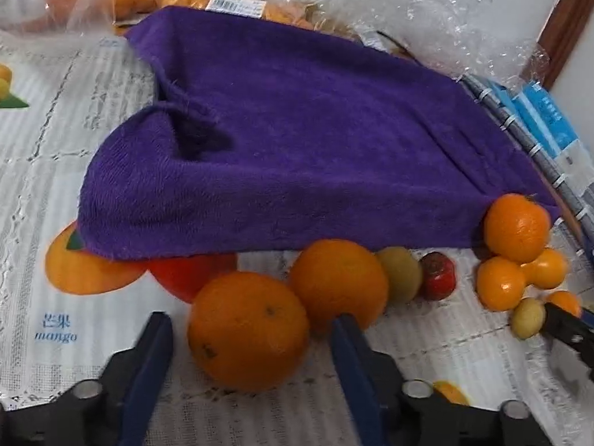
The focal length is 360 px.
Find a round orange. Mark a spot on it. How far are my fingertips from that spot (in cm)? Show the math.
Where the fingertips would meet: at (250, 322), depth ≈ 13.1 cm
Round orange: at (249, 325), depth ≈ 10.3 cm
Ahead = object depth − fingertip depth = 10.3 − 13.1 = -2.8 cm
Right of the fingertips ≈ 0.0 cm
Down from the fingertips ≈ -0.6 cm
Distance = √(ahead² + right² + down²) = √((-2.8)² + 0.0² + (-0.6)²) = 2.9 cm
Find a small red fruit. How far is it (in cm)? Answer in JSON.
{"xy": [438, 268], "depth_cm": 15.7}
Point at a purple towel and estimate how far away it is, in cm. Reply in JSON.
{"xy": [278, 135], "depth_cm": 21.3}
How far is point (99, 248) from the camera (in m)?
0.129
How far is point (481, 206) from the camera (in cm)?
17.6
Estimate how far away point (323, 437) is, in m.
0.112
